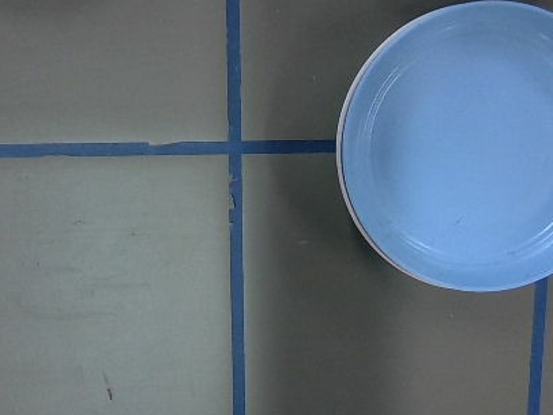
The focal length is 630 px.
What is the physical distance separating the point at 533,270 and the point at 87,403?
360mm

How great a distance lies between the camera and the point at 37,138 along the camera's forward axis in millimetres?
467

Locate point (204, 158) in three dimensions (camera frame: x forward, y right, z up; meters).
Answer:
(0.477, -0.054, 0.037)

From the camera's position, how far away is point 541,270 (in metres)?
0.469

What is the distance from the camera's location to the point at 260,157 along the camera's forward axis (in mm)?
479

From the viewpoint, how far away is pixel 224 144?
1.562ft

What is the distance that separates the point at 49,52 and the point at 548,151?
14.79 inches

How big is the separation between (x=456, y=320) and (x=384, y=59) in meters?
0.215

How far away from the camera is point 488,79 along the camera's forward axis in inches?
18.43

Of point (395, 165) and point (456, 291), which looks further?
point (456, 291)

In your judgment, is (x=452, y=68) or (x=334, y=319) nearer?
(x=452, y=68)

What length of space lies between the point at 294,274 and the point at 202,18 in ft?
0.672

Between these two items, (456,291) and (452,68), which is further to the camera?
(456,291)

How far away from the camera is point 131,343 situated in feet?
1.628

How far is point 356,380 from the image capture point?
0.511 m

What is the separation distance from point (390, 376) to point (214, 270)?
167mm

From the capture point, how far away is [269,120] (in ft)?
1.559

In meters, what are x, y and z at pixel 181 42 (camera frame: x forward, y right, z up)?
(0.463, -0.069, 0.121)

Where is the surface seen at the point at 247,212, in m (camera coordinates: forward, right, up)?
(0.485, -0.023, -0.004)

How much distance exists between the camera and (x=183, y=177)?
0.478 meters

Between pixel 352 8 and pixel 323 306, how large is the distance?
228mm
